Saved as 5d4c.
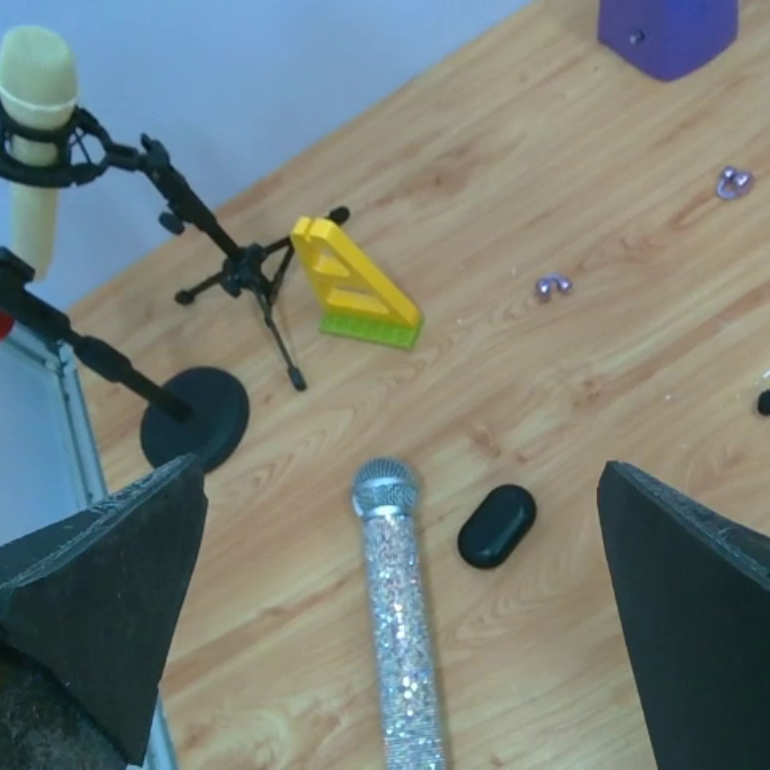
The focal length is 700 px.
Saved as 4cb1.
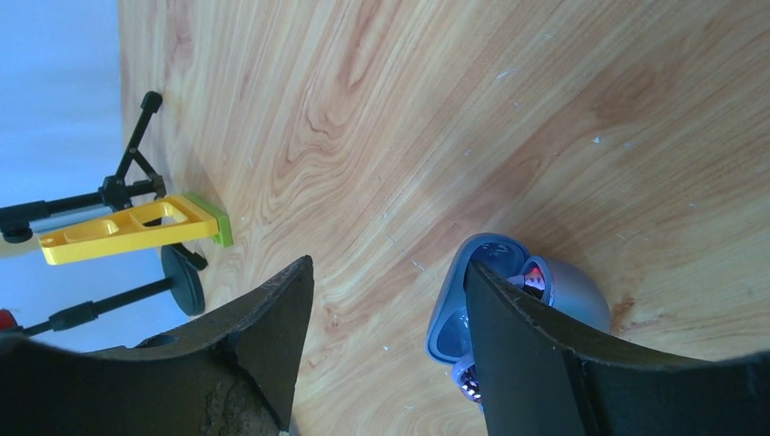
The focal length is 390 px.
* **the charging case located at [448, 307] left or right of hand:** Right
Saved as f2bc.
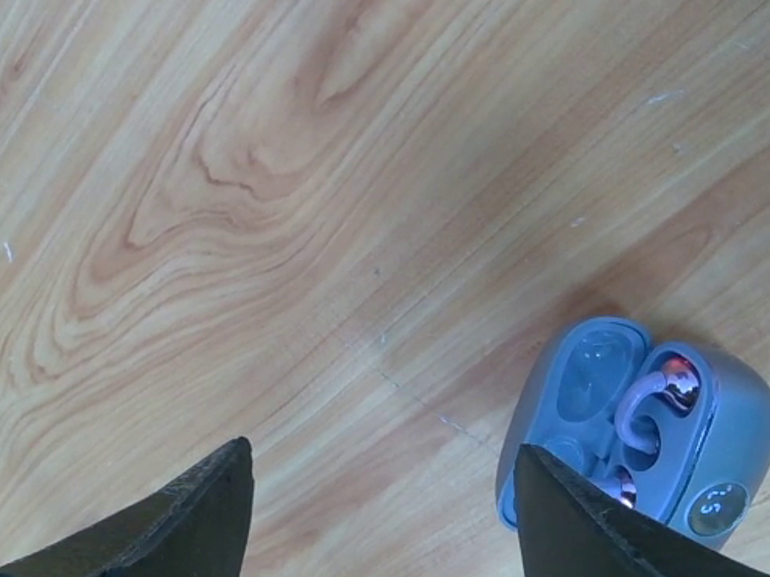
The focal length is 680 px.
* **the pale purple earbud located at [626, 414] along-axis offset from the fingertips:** 9 millimeters
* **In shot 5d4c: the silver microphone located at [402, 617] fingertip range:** 347 millimeters
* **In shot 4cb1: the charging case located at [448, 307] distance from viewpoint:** 150 millimeters
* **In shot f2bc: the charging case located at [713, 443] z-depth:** 140 millimeters
